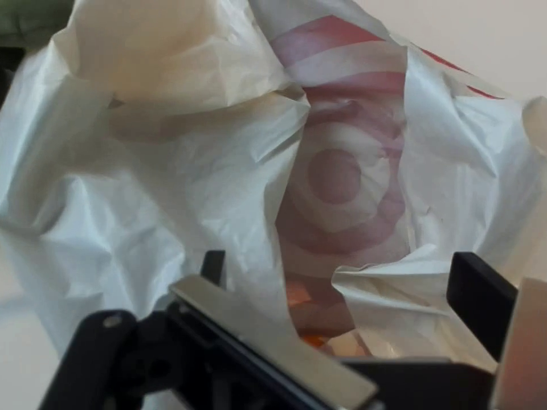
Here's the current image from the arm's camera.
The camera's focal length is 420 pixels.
what depth is point <100, 390> at
I need it in cm.
7.8 cm
What's the front-to-back distance from point <266, 336> to point <7, 322>, relative to the camera? I need it in cm.
21.0 cm
Tell me which of point <240, 331> and point <463, 29> sits nearer to the lens.
Point <240, 331>
Quick one: depth of point <508, 79>? I need it in cm.
32.9 cm
